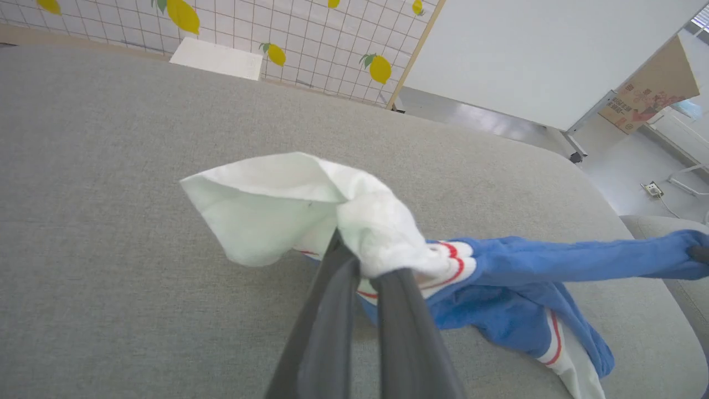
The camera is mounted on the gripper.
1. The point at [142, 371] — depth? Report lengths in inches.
6.7 in
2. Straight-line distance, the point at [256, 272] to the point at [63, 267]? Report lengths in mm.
137 mm
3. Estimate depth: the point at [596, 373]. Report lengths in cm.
26.9 cm
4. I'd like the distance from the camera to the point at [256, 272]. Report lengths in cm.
22.8 cm
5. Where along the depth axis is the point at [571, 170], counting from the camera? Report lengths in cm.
59.5 cm
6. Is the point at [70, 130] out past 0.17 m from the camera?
yes
